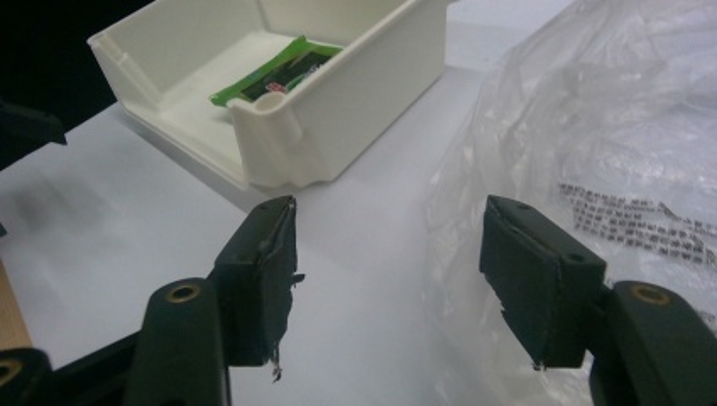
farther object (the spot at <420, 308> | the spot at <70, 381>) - the spot at <420, 308>
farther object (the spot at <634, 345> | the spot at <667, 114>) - the spot at <667, 114>
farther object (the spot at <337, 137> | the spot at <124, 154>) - the spot at <124, 154>
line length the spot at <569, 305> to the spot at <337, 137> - 182 millimeters
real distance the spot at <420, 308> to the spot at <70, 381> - 150 millimeters
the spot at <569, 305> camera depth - 69 millimeters
